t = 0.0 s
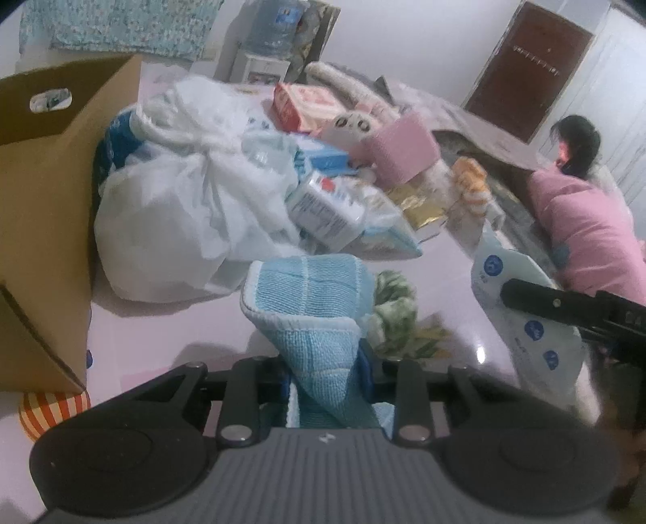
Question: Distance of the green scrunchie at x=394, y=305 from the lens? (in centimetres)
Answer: 23.0cm.

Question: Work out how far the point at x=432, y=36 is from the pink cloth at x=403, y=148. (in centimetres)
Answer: 228.2cm.

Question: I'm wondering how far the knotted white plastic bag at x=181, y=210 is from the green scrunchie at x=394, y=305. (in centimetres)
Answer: 16.7cm.

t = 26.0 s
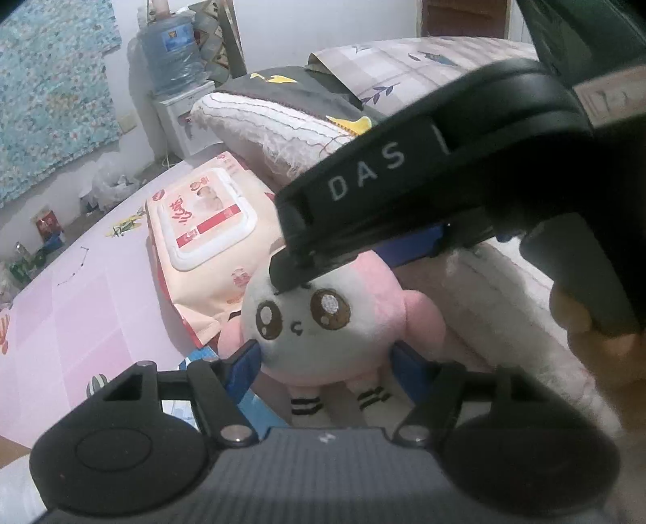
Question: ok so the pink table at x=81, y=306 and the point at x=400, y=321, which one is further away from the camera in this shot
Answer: The pink table at x=81, y=306.

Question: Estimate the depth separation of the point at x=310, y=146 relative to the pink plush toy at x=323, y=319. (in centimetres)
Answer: 9.2cm.

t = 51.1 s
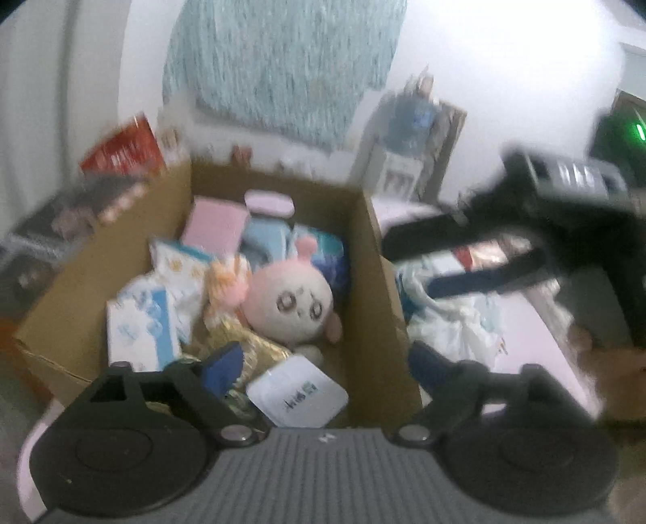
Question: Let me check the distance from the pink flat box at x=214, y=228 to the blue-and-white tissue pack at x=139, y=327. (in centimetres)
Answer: 20.1cm.

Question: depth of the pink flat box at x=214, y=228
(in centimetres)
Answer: 40.2cm.

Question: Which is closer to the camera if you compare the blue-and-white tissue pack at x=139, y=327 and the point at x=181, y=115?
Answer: The blue-and-white tissue pack at x=139, y=327.

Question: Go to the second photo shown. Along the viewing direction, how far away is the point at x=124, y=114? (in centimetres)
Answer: 110.7cm.

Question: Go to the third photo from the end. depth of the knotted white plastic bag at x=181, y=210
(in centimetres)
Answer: 17.0cm.

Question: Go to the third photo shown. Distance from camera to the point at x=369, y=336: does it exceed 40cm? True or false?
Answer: False.

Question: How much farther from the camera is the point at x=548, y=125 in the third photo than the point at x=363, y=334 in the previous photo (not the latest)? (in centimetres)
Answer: 159.0cm.

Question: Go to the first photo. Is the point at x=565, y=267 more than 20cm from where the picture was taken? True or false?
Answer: True.

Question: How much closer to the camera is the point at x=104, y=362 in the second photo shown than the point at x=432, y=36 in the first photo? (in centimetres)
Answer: 148.0cm.

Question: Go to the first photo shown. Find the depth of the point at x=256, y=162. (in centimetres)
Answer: 22.1cm.

